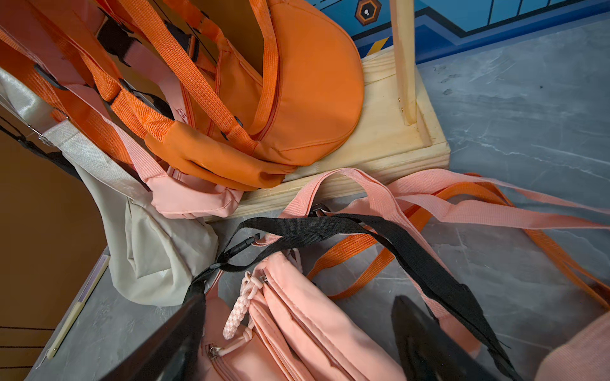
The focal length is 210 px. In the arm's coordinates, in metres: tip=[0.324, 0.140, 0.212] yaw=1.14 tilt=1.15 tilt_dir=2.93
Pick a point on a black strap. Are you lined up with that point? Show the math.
Black strap: pixel (301, 232)
Spot straight below the gripper: (364, 332)
Error right in the image ≈ -0.068 m
Error up in the image ≈ 0.109 m
Image right, in the arm's axes = (cos(yaw), sin(yaw)) = (cos(1.14), sin(1.14)) = (0.418, 0.909)
Image up, in the arm's axes = (-sin(yaw), cos(yaw)) = (-0.909, 0.418)
Move = error right × image right + error up × image up = -0.068 × (0.418, 0.909) + 0.109 × (-0.909, 0.418) = (-0.128, -0.016) m
Goal = tip + move = (0.324, 0.140) + (-0.128, -0.016) = (0.196, 0.124) m
Length of the move = √((-0.128)² + (-0.016)²) = 0.129 m
Lined up (within 0.02 m)? 0.129 ≥ 0.02, so no
